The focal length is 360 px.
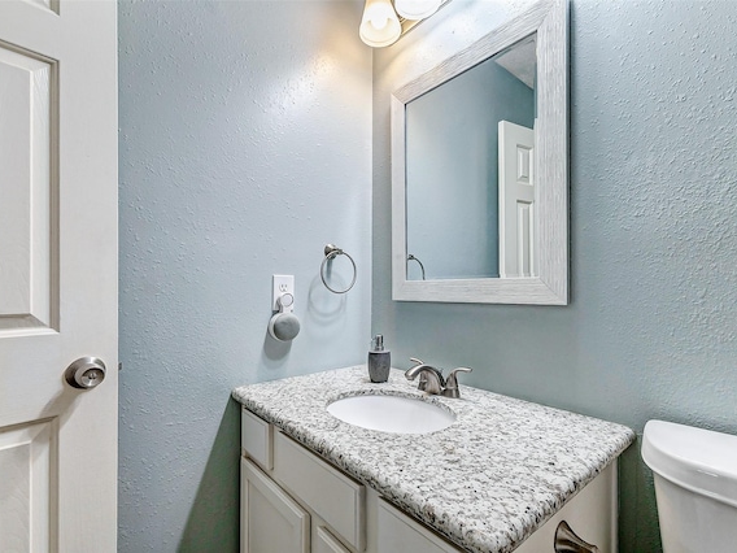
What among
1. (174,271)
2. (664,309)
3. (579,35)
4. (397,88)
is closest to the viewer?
(664,309)

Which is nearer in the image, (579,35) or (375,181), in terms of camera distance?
(579,35)

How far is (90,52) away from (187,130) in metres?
0.29

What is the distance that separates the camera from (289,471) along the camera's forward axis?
849 millimetres

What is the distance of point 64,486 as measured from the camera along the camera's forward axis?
722 mm

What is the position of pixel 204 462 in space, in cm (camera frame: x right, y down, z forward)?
(-48, 55, 106)

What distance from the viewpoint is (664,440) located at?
0.59 meters

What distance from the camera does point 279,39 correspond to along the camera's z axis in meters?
1.20

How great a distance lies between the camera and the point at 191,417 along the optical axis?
1.04 metres

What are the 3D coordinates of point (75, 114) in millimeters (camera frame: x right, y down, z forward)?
(-583, -323, 734)

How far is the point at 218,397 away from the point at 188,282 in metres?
0.36

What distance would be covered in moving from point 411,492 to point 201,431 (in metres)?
0.77

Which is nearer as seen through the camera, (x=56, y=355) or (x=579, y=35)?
(x=56, y=355)

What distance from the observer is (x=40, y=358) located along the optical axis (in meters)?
0.70

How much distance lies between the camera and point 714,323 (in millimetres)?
641

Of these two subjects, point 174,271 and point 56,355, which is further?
point 174,271

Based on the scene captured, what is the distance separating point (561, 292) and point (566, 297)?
0.02 metres

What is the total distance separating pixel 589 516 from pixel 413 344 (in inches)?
27.0

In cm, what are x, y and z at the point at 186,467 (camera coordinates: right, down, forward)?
(-52, 54, 103)

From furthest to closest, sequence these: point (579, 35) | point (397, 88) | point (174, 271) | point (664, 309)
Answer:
point (397, 88), point (174, 271), point (579, 35), point (664, 309)

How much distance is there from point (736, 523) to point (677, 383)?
0.86 ft

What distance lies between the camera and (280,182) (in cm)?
120

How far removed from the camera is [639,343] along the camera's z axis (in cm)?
73
